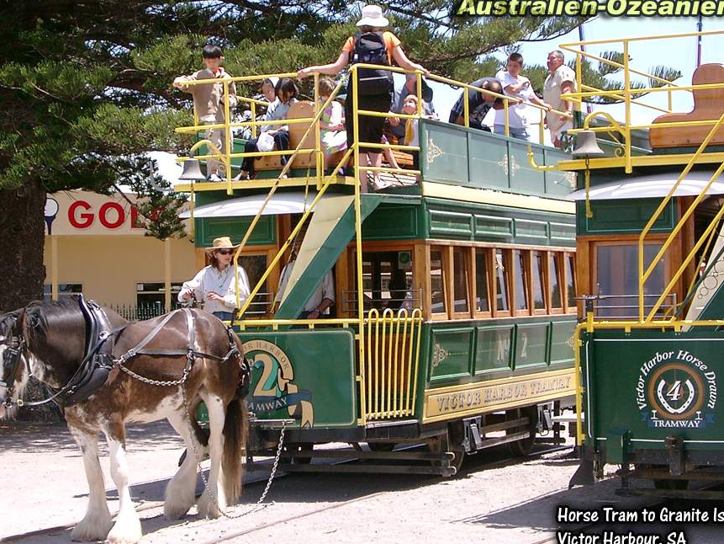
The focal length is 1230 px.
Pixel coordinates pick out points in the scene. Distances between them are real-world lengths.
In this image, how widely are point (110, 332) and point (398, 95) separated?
5.89 metres

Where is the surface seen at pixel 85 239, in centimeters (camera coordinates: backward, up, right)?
(-3481, 91, -780)

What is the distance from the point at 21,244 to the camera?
19.7 meters

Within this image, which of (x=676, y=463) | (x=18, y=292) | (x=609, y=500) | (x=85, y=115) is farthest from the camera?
(x=18, y=292)

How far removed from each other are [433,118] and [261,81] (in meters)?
4.93

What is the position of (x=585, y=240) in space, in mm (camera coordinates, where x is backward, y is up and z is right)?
(-11479, 294, 2082)

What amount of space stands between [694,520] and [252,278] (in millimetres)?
5240

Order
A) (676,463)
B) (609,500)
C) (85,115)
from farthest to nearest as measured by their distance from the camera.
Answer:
1. (85,115)
2. (609,500)
3. (676,463)

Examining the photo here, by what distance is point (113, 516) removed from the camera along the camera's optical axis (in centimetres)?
1117

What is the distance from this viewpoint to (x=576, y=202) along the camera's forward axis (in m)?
11.5

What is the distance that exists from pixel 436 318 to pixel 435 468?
5.03 ft

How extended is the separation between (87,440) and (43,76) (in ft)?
25.9

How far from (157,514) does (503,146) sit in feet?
20.1

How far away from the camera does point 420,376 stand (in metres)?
12.3

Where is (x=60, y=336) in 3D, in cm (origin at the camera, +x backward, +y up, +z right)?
(-987, -51, -241)

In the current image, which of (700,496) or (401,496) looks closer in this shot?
(700,496)

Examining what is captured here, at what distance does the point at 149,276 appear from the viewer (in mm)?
35706

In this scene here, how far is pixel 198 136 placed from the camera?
594 inches

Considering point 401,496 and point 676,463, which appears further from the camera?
point 401,496

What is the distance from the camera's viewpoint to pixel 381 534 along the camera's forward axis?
9.98m

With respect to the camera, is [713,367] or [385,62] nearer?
[713,367]

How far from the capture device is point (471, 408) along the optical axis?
13242 millimetres

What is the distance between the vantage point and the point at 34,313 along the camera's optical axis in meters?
9.76
